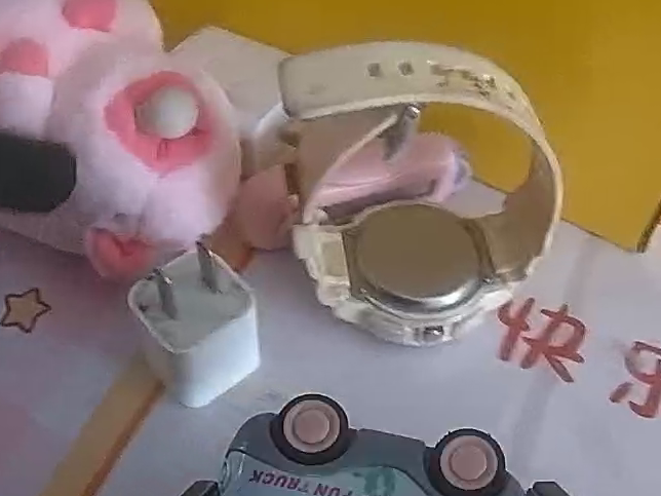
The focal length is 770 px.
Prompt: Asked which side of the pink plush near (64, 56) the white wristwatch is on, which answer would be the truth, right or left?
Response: Right.

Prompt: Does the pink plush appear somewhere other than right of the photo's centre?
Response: Yes.

